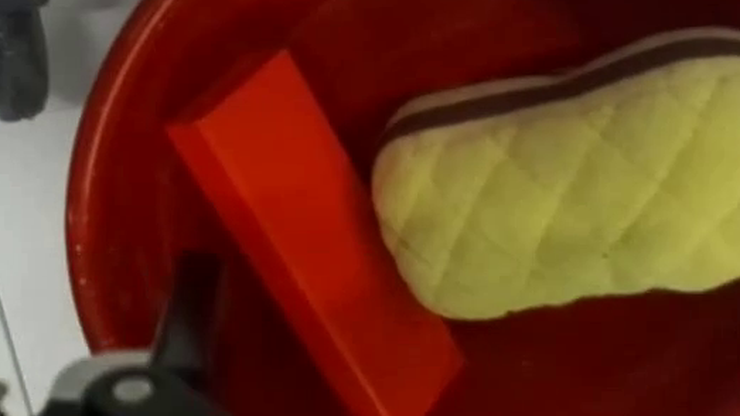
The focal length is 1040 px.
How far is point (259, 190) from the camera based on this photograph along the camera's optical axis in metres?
0.214

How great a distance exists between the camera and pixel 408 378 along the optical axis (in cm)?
23.5

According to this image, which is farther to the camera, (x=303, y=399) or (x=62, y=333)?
(x=62, y=333)

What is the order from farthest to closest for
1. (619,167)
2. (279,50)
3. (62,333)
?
1. (62,333)
2. (279,50)
3. (619,167)

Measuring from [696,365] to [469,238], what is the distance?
0.212 feet

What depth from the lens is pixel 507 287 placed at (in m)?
0.212

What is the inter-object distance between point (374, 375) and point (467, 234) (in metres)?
0.043

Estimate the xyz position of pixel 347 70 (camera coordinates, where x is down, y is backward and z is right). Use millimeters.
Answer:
(-32, -239, -5)

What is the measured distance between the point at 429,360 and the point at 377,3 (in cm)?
8.2

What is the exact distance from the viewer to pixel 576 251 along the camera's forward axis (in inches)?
7.98

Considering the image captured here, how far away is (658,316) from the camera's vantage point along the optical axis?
0.242 m

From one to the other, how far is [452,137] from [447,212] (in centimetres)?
1.6

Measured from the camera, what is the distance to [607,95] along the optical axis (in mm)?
201

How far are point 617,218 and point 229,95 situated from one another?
0.262 feet

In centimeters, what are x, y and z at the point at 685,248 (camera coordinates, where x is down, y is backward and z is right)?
(0.7, -19.8, 5.9)

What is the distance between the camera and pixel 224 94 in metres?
0.210

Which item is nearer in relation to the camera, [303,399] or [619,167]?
[619,167]

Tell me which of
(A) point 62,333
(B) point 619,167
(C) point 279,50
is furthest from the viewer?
(A) point 62,333

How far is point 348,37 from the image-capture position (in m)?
0.236

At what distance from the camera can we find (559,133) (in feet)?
0.660

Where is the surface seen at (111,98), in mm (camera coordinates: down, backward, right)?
(-20, -182, -46)

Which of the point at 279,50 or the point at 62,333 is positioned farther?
the point at 62,333

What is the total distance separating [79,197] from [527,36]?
111mm
